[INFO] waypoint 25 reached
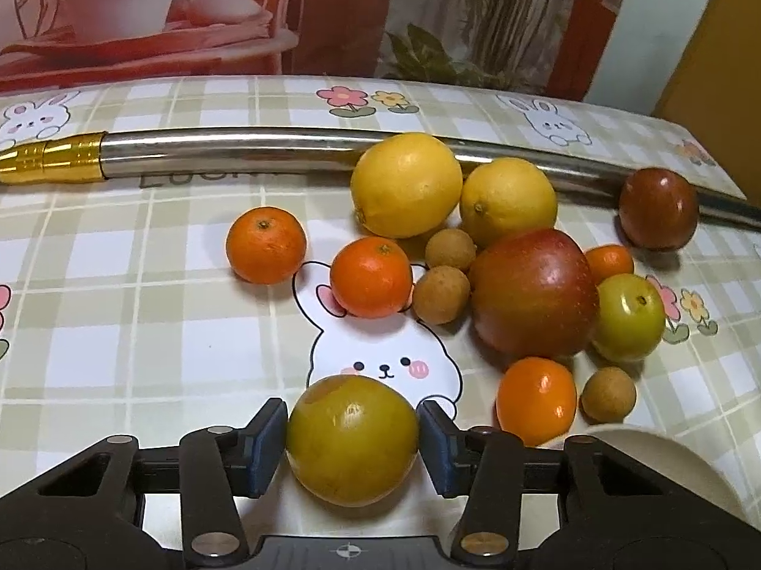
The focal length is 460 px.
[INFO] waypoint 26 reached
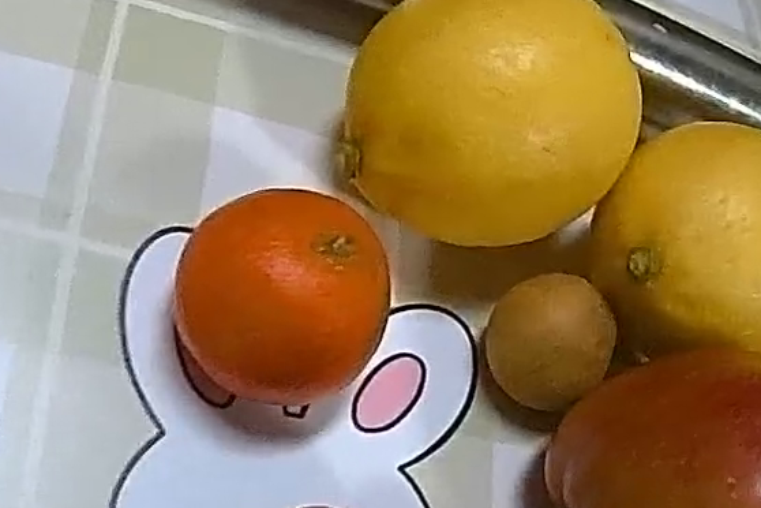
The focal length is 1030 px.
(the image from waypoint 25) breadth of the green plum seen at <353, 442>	4.2 cm.
